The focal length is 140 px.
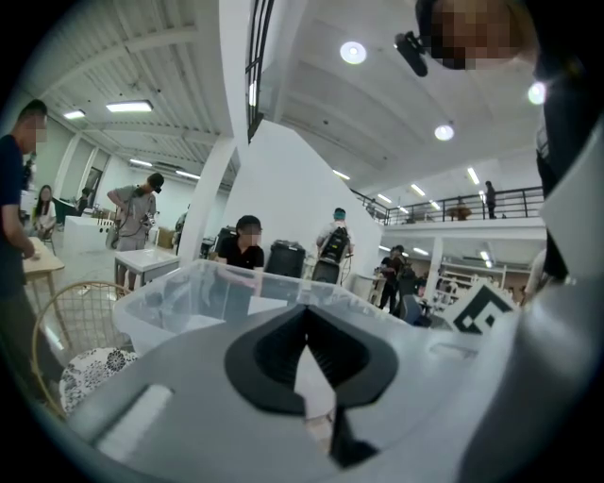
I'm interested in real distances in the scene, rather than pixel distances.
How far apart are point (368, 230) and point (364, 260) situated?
2.815 ft

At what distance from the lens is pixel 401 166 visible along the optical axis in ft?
16.922

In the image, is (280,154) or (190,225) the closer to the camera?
(190,225)

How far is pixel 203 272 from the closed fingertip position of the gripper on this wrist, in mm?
503

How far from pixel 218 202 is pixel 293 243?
3.315 m

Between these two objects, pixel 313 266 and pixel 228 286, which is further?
pixel 313 266

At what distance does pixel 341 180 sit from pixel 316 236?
1598 millimetres

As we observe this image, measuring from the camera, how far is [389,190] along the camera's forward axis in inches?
237.68

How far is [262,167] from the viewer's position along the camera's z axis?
278.2 centimetres

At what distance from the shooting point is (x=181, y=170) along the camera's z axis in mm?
3455

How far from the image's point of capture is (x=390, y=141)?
4.483m

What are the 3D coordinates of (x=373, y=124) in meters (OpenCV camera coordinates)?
(2.538, -4.052, 4.085)

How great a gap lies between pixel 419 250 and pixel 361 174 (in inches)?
173.06

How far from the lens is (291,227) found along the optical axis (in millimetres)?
2987

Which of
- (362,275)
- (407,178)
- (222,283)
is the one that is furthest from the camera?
(407,178)

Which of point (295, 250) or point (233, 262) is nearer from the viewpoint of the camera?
point (233, 262)

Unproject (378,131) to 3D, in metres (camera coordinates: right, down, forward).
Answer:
(2.841, -3.911, 4.286)

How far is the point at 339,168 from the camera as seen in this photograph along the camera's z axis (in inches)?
262.71

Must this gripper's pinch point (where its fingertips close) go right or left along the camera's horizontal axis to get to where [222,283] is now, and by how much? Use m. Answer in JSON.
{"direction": "left", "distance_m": 0.310}

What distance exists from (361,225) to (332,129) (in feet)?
13.682

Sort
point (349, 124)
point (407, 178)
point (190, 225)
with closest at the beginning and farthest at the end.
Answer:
1. point (190, 225)
2. point (349, 124)
3. point (407, 178)

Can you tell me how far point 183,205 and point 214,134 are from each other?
313.6cm

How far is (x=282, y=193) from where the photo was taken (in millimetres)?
2923

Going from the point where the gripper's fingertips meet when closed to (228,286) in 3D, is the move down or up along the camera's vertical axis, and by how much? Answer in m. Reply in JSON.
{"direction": "down", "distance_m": 0.140}

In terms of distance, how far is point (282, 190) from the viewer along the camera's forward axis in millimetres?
2923

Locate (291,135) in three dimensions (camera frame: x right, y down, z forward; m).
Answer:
(-0.290, -2.386, 2.982)

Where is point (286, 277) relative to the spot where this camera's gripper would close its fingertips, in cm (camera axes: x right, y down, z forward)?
(-8.0, 12.7, 47.7)
